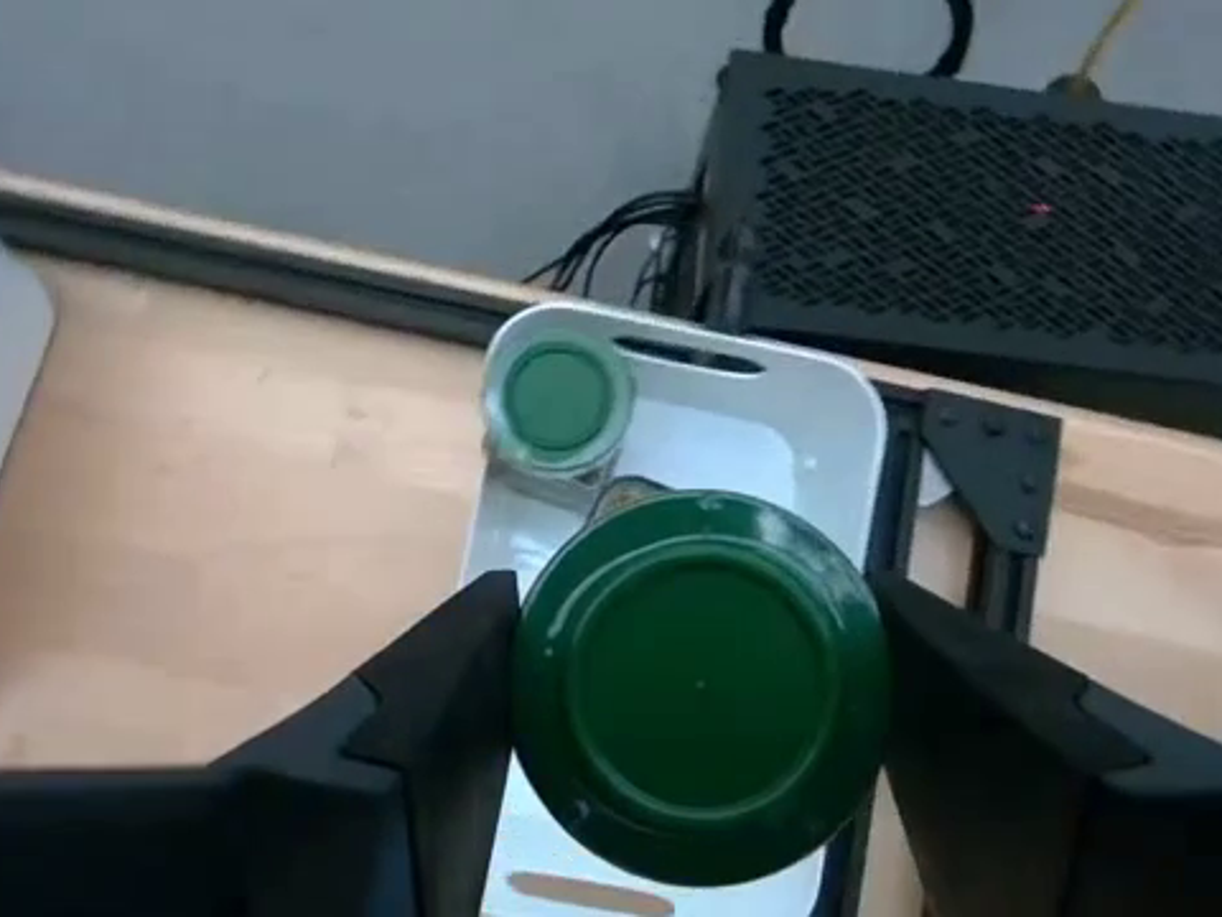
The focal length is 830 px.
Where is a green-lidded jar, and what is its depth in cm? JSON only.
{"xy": [558, 385], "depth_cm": 25.0}
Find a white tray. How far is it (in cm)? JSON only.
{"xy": [770, 434], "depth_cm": 35.7}
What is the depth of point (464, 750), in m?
0.072
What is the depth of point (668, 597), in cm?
9.3
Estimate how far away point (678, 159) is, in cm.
128.9
